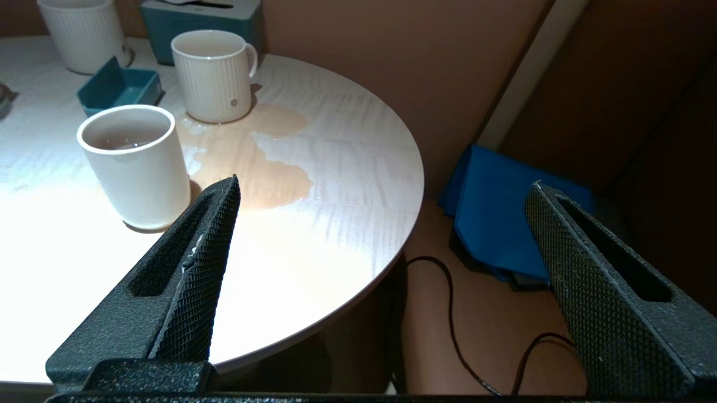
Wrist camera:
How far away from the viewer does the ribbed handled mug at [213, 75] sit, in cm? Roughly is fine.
The ribbed handled mug at [213, 75] sits about 45 cm away.
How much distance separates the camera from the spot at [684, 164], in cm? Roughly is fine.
Roughly 61 cm from the viewpoint.
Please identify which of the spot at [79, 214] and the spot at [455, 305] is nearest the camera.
Going with the spot at [79, 214].
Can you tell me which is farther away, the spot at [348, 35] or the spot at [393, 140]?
The spot at [348, 35] is further away.
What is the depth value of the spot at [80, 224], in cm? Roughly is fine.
35 cm.
